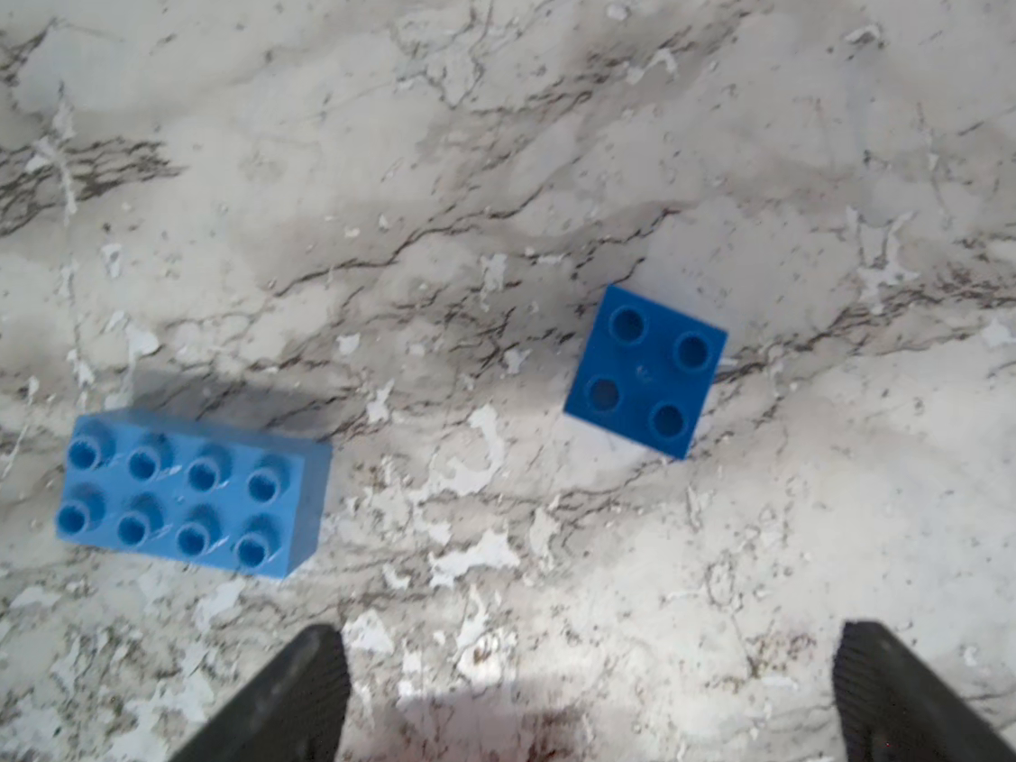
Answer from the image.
camera-to-dark blue square brick seen at (646, 370) distance: 145 mm.
grip width for the dark blue square brick seen at (646, 370): 31 mm.
